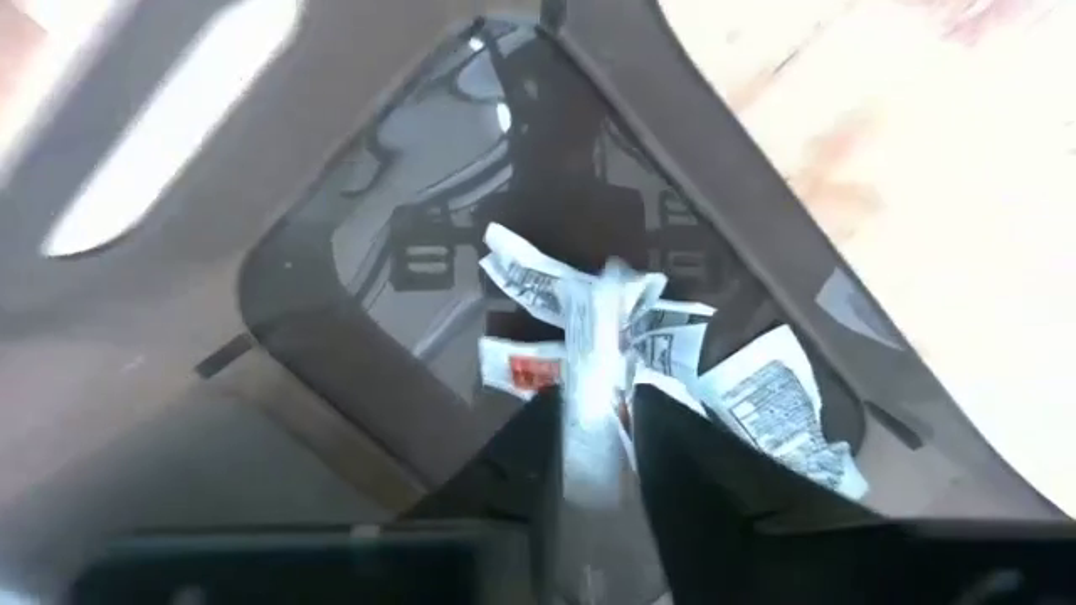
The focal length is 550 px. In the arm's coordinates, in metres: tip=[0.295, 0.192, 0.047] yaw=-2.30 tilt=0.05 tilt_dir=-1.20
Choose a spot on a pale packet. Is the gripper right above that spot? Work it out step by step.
Pale packet: at (592, 363)
Going straight down, the gripper lands at: (585, 370)
Gap right in the picture ≈ 0.001 m
Gap up in the picture ≈ 0.001 m
Picture right, in the arm's axes = (cos(yaw), sin(yaw)) = (cos(-2.30), sin(-2.30)) = (-0.666, -0.746)
Picture up, in the arm's axes = (-sin(yaw), cos(yaw)) = (0.746, -0.666)
Move = gap right × picture right + gap up × picture up = 0.001 × (-0.666, -0.746) + 0.001 × (0.746, -0.666) = (0.000, -0.001) m
Target = tip + move = (0.295, 0.192) + (0.000, -0.001) = (0.295, 0.191) m
Distance to move = √(0.000² + (-0.001)²) = 0.001 m
Lined up (within 0.02 m)? 0.001 < 0.02, so yes
